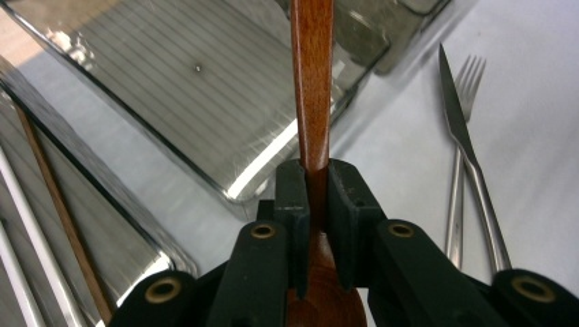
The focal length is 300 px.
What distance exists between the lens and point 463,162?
25.5 cm

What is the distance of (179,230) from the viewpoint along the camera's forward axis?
22.1 centimetres

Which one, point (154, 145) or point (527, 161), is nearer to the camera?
point (154, 145)

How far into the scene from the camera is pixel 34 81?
248mm

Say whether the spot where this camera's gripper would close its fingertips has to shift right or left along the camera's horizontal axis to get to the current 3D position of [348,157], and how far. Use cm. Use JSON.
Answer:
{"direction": "right", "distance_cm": 4.1}

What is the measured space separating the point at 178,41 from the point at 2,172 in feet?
0.56

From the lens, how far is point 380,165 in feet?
0.83

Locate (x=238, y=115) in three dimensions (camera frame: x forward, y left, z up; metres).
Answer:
(0.254, 0.044, 0.042)

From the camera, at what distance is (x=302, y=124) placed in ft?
0.29

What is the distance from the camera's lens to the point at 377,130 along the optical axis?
26.3 centimetres

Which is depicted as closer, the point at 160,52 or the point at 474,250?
the point at 474,250

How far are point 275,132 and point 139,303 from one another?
20.6 centimetres

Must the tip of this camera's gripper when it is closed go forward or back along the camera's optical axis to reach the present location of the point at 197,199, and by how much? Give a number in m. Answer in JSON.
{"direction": "forward", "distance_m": 0.116}

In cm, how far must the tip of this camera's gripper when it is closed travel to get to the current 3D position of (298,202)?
3.8

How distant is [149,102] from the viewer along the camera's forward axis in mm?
250

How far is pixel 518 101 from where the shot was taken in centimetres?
28.7

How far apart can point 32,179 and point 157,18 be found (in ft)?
0.57

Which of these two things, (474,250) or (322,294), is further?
(474,250)

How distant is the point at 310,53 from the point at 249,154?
0.17 m

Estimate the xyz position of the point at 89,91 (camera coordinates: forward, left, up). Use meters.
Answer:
(0.250, 0.170, 0.062)

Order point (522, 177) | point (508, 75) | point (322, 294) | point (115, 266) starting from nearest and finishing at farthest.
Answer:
point (322, 294), point (115, 266), point (522, 177), point (508, 75)

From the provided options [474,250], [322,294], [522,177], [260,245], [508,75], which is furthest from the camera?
[508,75]

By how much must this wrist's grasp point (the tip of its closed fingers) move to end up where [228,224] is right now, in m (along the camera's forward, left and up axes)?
(0.112, 0.056, -0.038)

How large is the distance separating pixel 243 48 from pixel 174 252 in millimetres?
188

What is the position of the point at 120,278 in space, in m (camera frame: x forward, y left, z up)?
(0.205, 0.117, -0.080)

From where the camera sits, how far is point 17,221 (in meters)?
0.21

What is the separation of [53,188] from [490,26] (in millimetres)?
437
